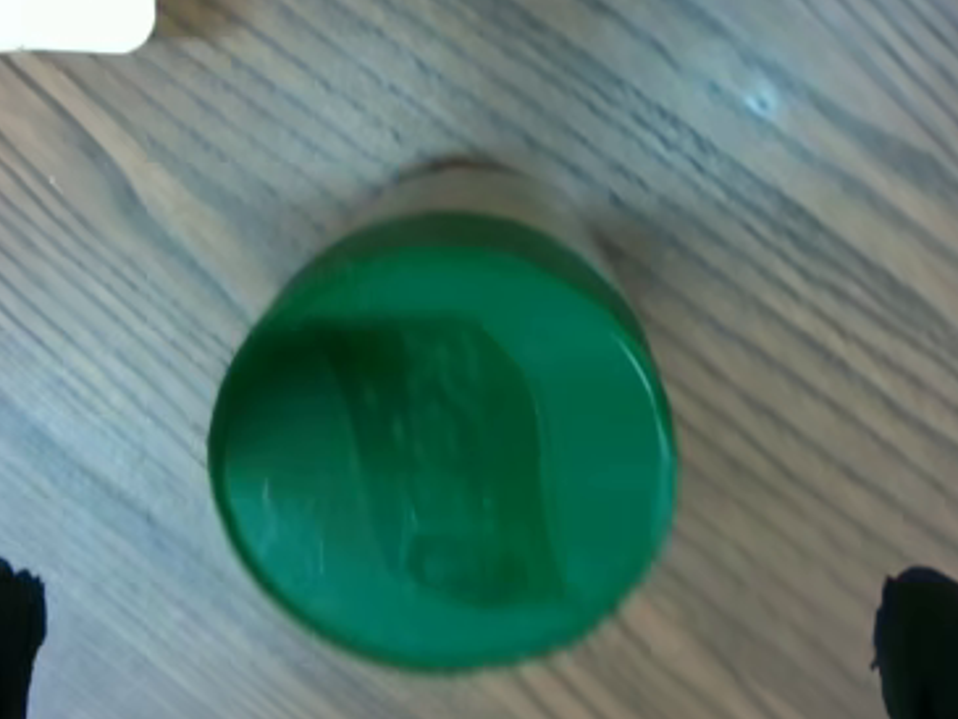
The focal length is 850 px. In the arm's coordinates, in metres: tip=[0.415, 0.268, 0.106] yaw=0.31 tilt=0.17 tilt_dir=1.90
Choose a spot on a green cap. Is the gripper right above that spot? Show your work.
Green cap: pixel (444, 447)
Where the gripper would land: (475, 514)
Error right in the image ~ -0.004 m
Error up in the image ~ 0.010 m
Image right, in the arm's axes = (cos(yaw), sin(yaw)) = (cos(0.31), sin(0.31)) = (0.952, 0.305)
Image up, in the arm's axes = (-sin(yaw), cos(yaw)) = (-0.305, 0.952)
Move = error right * image right + error up * image up = -0.004 * (0.952, 0.305) + 0.010 * (-0.305, 0.952) = (-0.007, 0.008) m
Goal = tip + move = (0.415, 0.268) + (-0.007, 0.008) = (0.408, 0.276) m
Distance to move = sqrt((-0.007)**2 + 0.008**2) = 0.011 m
Lined up (within 0.02 m)? 0.011 < 0.02, so yes
